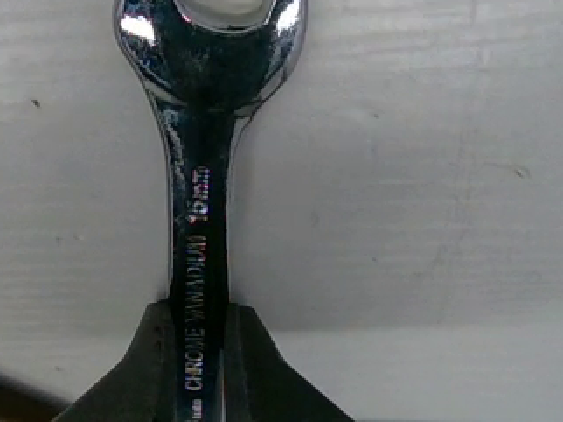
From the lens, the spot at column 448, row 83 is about 0.127 meters away.
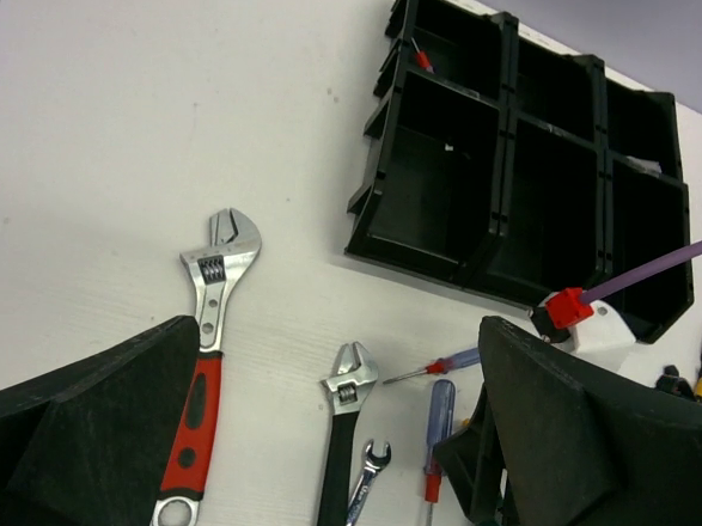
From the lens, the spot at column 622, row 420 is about 0.069 meters away.
